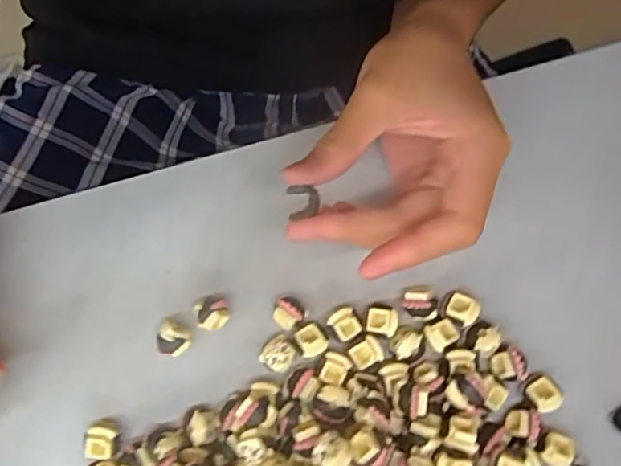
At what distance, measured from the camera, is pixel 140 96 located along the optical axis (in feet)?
1.45

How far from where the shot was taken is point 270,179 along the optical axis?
29.2 centimetres

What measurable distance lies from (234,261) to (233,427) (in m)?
0.08

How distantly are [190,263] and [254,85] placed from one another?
24.6cm

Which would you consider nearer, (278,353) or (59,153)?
(278,353)

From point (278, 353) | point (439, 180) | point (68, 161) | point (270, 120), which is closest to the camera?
point (439, 180)

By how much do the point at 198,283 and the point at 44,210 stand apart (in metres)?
0.09

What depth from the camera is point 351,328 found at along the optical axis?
266 mm

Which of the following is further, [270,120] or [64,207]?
[270,120]

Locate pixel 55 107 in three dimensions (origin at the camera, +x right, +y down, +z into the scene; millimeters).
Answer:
(-191, -94, 405)

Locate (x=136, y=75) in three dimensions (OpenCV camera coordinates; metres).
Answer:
(-0.137, -0.124, 0.432)

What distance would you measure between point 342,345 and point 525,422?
0.289 ft

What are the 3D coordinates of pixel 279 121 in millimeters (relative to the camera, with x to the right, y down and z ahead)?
(-29, -106, 529)

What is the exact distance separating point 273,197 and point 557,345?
156 millimetres

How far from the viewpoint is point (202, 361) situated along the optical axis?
27.2 centimetres

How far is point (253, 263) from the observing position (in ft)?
0.93

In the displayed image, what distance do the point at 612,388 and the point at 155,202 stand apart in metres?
0.24

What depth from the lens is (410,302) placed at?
0.27m

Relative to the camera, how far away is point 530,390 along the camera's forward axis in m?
0.27

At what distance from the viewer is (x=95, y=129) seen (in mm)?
414

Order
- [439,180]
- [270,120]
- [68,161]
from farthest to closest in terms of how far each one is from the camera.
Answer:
[270,120] > [68,161] > [439,180]

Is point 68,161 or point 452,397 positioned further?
point 68,161

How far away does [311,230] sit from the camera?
224mm
